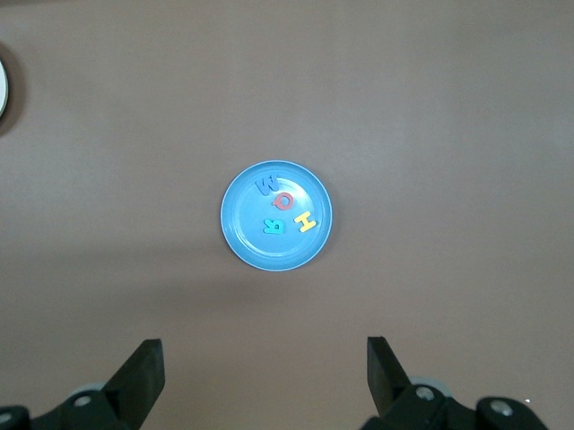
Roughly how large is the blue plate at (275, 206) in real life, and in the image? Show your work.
Physical size ≈ 19.7 cm
Edge pixels: (276, 160), (276, 270)
Size in the image = 270 − 160 = 110 px
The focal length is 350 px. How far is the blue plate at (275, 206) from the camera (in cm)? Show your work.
Depth = focal length × physical size ÷ size in the image = 350 × 19.7 ÷ 110 = 62.7 cm
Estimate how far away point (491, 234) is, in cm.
64.3
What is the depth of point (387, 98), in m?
0.625
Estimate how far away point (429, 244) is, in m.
0.644
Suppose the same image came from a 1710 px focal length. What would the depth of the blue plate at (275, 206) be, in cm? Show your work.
Depth = focal length × physical size ÷ size in the image = 1710 × 19.7 ÷ 110 = 306.2 cm
